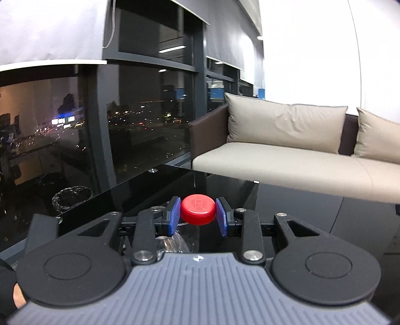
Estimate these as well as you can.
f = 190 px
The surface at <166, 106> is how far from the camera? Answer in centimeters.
Around 244 cm.
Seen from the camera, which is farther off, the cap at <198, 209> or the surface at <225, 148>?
The surface at <225, 148>.
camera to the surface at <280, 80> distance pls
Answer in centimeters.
Around 148 cm.
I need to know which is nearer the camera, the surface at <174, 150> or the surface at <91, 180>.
The surface at <91, 180>.
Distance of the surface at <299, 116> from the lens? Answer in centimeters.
Around 129 cm.
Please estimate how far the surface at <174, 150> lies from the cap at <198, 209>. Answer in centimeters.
Around 266 cm.
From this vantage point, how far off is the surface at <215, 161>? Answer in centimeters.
Around 115 cm.
